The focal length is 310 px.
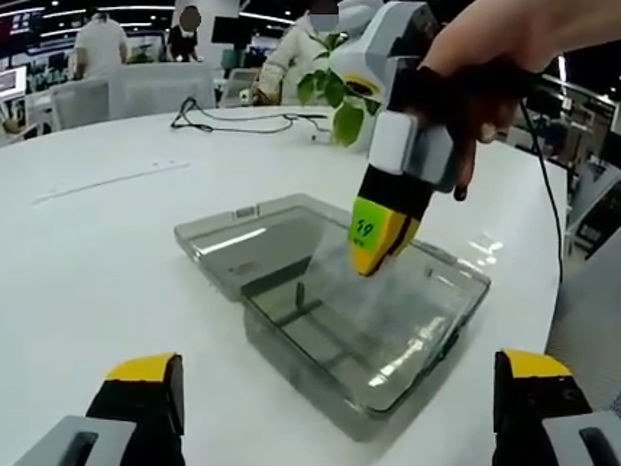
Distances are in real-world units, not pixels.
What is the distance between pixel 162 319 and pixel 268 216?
153 millimetres

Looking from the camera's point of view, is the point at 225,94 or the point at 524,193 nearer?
the point at 524,193

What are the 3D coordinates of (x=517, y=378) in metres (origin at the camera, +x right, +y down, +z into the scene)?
(0.068, 0.050, 0.076)

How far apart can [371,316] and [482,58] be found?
202 millimetres

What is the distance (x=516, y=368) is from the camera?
82 millimetres

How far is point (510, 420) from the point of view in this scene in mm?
67

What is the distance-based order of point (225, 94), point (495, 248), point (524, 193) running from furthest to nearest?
point (225, 94), point (524, 193), point (495, 248)

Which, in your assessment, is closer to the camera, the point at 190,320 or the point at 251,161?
the point at 190,320

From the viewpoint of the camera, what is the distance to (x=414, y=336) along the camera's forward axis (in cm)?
22.0

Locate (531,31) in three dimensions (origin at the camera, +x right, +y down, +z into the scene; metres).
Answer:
(0.120, -0.112, 0.107)

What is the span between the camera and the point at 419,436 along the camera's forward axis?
146 mm

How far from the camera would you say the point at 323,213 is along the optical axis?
0.333 meters

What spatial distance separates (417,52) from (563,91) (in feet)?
18.761

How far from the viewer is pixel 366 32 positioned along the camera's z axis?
0.530 feet

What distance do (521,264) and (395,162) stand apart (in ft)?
0.994

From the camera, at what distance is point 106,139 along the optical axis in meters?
0.626

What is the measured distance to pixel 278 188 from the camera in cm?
44.8

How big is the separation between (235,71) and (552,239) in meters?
2.847

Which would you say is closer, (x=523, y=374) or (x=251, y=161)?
(x=523, y=374)

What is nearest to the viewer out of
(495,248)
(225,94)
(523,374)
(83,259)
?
(523,374)

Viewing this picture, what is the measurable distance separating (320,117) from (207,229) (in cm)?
86.6

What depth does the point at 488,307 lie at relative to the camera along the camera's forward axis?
0.837ft

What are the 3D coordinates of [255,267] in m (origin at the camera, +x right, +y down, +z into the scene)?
(-0.043, 0.026, 0.235)
